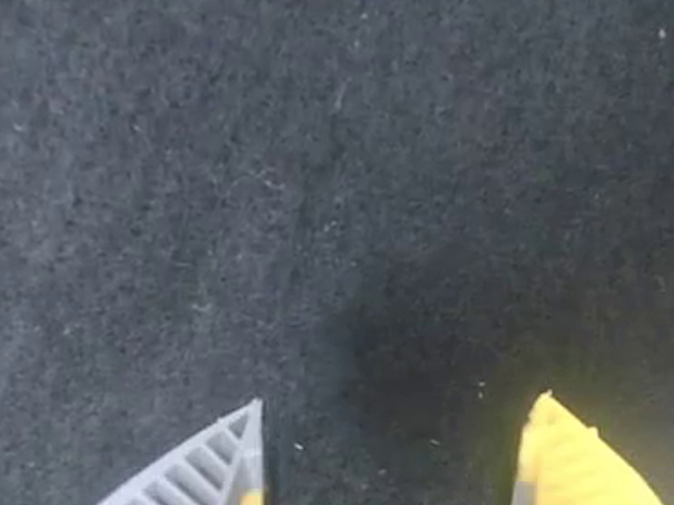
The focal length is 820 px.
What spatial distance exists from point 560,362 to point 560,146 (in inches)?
1.50

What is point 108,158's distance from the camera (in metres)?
0.134

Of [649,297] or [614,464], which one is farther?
[649,297]

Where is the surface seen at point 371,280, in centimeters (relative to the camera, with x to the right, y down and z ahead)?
(0.6, 0.5, 14.1)

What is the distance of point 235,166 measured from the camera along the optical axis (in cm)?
13.5

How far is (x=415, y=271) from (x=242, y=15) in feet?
0.162

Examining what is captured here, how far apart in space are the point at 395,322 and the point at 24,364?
0.208ft

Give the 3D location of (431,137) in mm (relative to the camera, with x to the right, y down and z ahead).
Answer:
(15, -19, 136)

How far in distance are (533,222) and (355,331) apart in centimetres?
3.6

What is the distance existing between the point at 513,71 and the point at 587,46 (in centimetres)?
1.2

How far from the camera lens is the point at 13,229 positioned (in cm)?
13.6

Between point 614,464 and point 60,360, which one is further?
point 60,360

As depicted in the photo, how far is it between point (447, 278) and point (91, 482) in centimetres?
7.3

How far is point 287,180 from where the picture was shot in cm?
13.6

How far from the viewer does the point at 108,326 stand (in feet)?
0.461

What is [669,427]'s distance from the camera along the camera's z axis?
0.149m

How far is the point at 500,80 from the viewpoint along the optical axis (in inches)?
5.29

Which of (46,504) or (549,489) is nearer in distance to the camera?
(549,489)

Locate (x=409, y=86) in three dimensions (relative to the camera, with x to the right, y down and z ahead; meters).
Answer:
(0.012, -0.026, 0.134)

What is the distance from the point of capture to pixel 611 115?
0.136 meters

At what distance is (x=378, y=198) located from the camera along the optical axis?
138 millimetres
